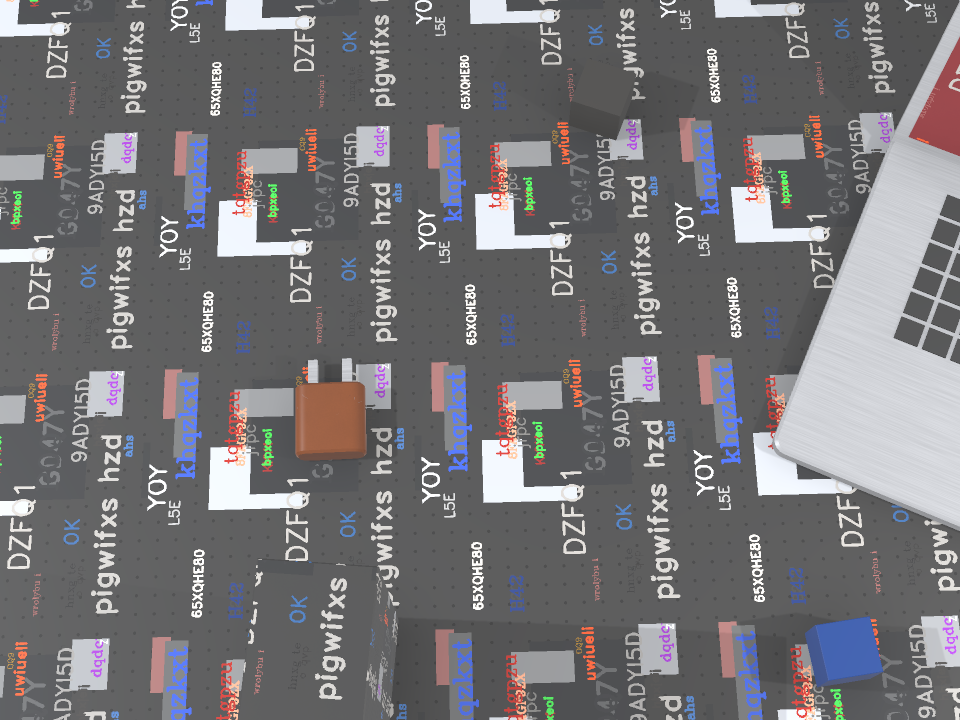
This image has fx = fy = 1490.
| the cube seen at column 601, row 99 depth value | 99.7 cm. |
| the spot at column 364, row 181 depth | 101.6 cm. |
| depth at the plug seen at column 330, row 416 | 94.0 cm. |
